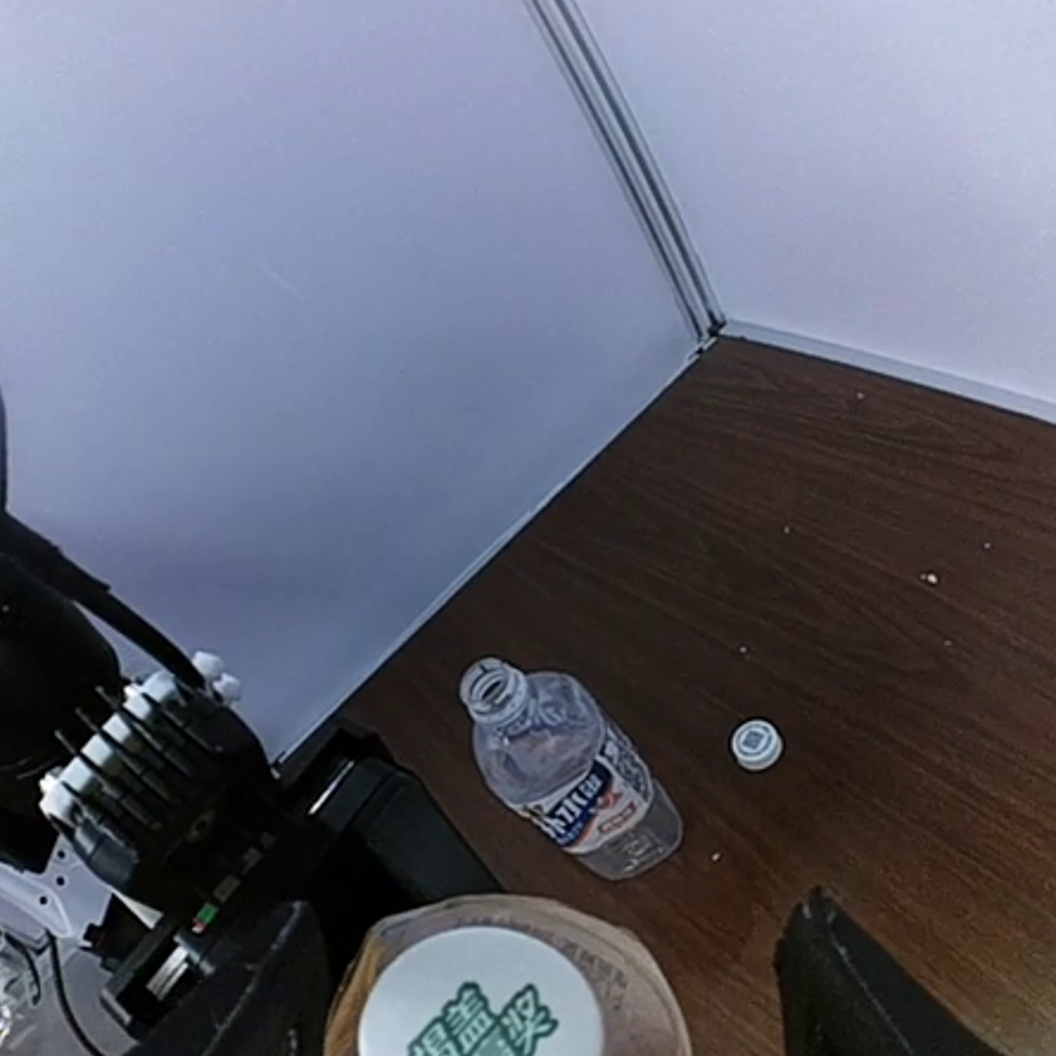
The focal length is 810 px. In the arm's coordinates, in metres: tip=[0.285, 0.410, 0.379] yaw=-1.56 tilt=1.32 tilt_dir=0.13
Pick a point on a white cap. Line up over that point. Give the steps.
White cap: pixel (478, 1000)
Spot straight below the gripper: (553, 951)
Error right in the image ≈ -0.004 m
Error up in the image ≈ -0.009 m
Image right, in the arm's axes = (cos(yaw), sin(yaw)) = (cos(-1.56), sin(-1.56)) = (0.011, -1.000)
Image up, in the arm's axes = (-sin(yaw), cos(yaw)) = (1.000, 0.011)
Move = error right · image right + error up · image up = -0.004 · (0.011, -1.000) + (-0.009) · (1.000, 0.011) = (-0.009, 0.004) m
Target = tip + move = (0.285, 0.410) + (-0.009, 0.004) = (0.276, 0.414) m
Length of the move = √((-0.009)² + 0.004²) = 0.010 m
Lined up before moving (within 0.02 m)? 0.010 < 0.02, so yes
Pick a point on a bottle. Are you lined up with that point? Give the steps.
Bottle: pixel (558, 762)
Spot straight below the gripper: (553, 951)
Error right in the image ≈ -0.098 m
Error up in the image ≈ 0.181 m
Image right, in the arm's axes = (cos(yaw), sin(yaw)) = (cos(-1.56), sin(-1.56)) = (0.011, -1.000)
Image up, in the arm's axes = (-sin(yaw), cos(yaw)) = (1.000, 0.011)
Move = error right · image right + error up · image up = -0.098 · (0.011, -1.000) + 0.181 · (1.000, 0.011) = (0.180, 0.100) m
Target = tip + move = (0.285, 0.410) + (0.180, 0.100) = (0.465, 0.510) m
Length of the move = √(0.180² + 0.100²) = 0.206 m
Lined up (within 0.02 m)? 0.206 ≥ 0.02, so no
